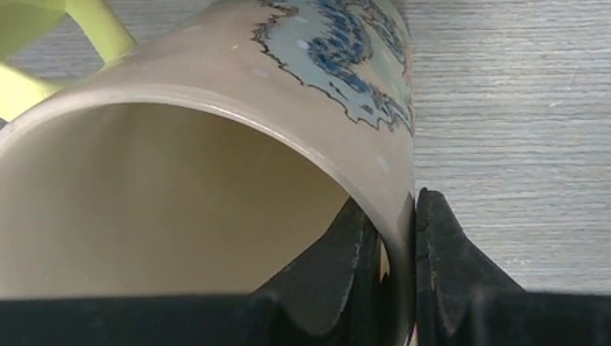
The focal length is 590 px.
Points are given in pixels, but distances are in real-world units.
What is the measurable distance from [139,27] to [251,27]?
0.134 metres

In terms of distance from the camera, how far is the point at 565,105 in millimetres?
232

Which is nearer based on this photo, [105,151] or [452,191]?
[105,151]

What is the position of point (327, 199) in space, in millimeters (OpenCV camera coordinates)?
(8, 8, 194)

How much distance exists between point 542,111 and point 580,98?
16 mm

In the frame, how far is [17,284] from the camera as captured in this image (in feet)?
0.450

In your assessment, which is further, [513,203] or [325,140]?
[513,203]

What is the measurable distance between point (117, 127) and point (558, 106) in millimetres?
170

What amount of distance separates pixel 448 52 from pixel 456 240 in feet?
0.469

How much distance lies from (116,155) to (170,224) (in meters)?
0.025

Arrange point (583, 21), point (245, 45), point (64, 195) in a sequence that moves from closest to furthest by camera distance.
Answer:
point (245, 45) → point (64, 195) → point (583, 21)

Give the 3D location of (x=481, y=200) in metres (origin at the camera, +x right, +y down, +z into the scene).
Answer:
(0.081, 0.013, 0.264)

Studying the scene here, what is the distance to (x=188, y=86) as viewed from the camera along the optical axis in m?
0.104

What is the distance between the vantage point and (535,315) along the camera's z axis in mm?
32

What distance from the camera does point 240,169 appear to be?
0.635 feet

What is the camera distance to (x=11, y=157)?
122mm

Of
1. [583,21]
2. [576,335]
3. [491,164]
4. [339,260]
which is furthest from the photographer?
[491,164]

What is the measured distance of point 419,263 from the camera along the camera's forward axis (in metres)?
0.096

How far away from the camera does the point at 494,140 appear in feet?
0.809

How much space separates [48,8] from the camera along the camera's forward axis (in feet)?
0.652

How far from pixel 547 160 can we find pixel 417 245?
0.165 meters

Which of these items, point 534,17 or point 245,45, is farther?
point 534,17

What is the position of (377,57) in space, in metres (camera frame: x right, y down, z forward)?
(0.019, -0.030, 0.152)
